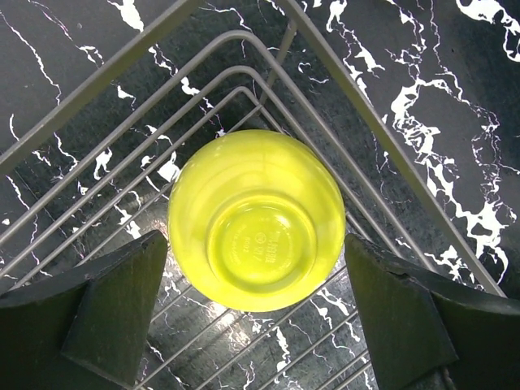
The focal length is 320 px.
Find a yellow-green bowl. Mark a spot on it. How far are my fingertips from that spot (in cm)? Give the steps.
Where the fingertips would meet: pixel (257, 239), depth ~ 14.9 cm
Yellow-green bowl: pixel (257, 210), depth ~ 14.5 cm
Forward = object depth - fingertip depth = 14.5 - 14.9 = -0.4 cm
Right of the fingertips ~ 0.0 cm
Down from the fingertips ~ -1.3 cm
Straight-line distance = sqrt(forward**2 + right**2 + down**2) = sqrt((-0.4)**2 + 0.0**2 + (-1.3)**2) = 1.4 cm
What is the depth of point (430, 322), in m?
0.076
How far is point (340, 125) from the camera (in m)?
0.225
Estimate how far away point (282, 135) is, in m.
0.174
